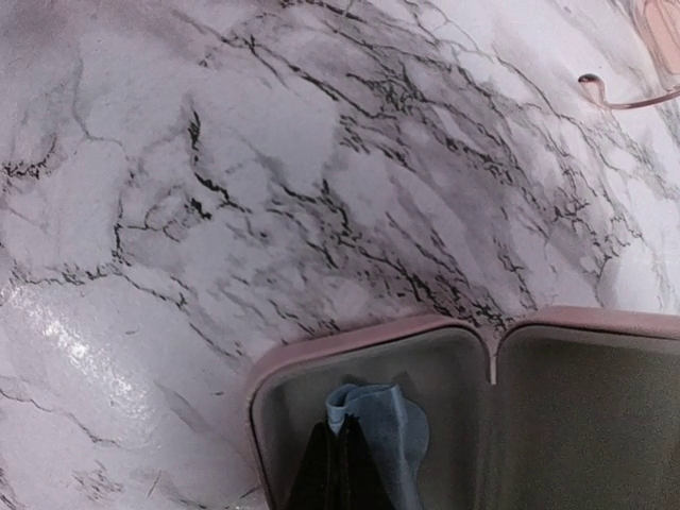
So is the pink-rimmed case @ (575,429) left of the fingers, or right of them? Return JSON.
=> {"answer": "right"}
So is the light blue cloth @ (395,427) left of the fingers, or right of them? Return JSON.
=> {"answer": "right"}
